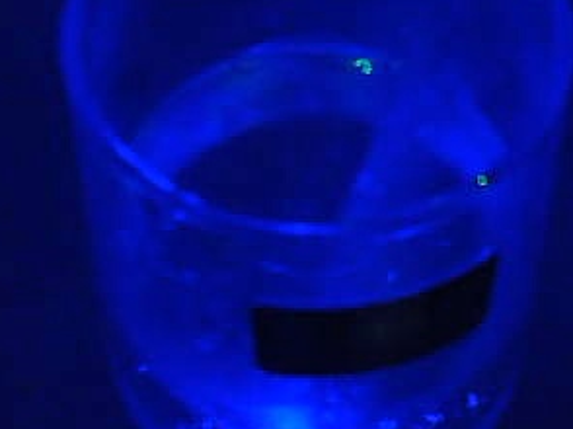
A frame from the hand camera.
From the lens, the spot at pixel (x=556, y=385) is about 30.4 centimeters away.
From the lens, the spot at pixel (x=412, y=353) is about 10.9 centimeters away.
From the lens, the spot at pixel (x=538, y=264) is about 32.6 centimeters away.
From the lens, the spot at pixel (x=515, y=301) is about 31.6 centimeters away.
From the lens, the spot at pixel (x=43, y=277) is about 33.5 centimeters away.
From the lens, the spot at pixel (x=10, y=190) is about 35.5 centimeters away.
